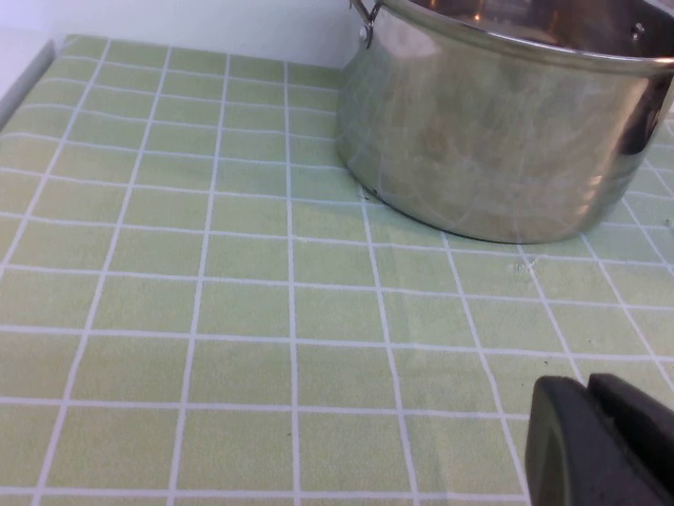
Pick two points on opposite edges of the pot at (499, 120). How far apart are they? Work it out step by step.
Actual size ~ 20.2 cm
Edge pixels: (338, 121), (662, 121)
Size in the image = 662 - 338 = 324 px
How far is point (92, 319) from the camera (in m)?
0.309
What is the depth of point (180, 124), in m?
0.464
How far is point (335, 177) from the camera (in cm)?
44.2
